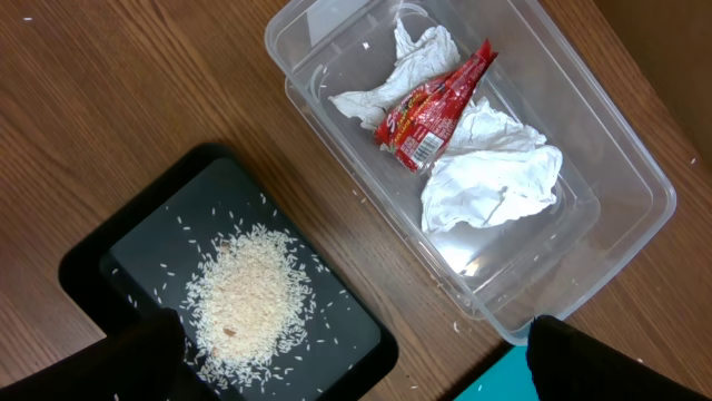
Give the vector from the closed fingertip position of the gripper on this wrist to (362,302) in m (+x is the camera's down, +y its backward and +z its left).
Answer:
(0.068, -0.272, -0.005)

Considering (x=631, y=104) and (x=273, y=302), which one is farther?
(x=631, y=104)

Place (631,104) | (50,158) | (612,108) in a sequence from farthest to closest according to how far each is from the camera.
(631,104) → (50,158) → (612,108)

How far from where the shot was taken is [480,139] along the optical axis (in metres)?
0.358

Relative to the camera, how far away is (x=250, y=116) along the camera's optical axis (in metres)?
0.357

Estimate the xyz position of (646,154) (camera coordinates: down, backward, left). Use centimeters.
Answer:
(-3.8, -28.4, -23.0)

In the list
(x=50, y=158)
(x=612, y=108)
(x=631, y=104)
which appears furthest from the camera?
(x=631, y=104)

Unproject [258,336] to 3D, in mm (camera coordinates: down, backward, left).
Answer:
(134, -358, 98)

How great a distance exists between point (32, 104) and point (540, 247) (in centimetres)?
52.5

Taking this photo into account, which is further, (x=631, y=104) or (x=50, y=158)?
(x=631, y=104)

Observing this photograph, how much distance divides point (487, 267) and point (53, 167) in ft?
1.449

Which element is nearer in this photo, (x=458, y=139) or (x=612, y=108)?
(x=612, y=108)

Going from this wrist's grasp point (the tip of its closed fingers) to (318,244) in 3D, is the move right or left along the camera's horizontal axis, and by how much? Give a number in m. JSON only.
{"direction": "left", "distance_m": 0.038}

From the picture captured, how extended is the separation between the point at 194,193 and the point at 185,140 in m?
0.052

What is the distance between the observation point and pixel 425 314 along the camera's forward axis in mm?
379

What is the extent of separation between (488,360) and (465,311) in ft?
0.201

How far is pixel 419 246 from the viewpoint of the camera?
1.230 ft

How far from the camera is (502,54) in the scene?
34.9 centimetres

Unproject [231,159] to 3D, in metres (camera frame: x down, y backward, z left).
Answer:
(-0.041, -0.352, 0.122)

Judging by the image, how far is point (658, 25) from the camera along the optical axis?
0.357 meters

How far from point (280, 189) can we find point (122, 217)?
5.58 inches

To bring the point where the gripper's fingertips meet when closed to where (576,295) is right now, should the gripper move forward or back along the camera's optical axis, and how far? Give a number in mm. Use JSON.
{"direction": "forward", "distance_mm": 189}

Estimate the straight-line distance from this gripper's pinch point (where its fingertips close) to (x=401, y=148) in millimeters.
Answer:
260

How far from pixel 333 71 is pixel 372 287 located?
0.221m

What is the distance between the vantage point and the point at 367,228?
371mm

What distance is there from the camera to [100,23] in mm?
342

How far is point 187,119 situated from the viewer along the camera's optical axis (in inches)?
13.81
